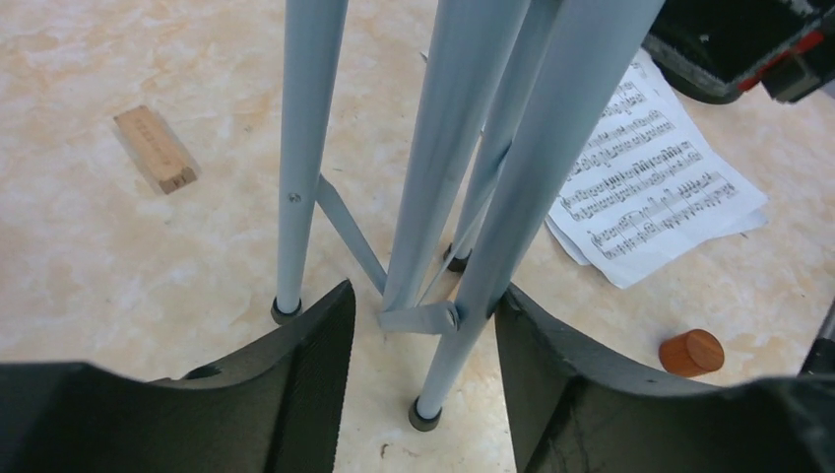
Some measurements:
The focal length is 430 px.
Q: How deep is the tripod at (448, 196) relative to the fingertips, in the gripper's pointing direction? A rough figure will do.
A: 1 cm
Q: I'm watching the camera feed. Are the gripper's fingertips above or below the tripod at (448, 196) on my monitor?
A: below
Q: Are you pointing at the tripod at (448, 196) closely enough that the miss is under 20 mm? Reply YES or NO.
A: NO
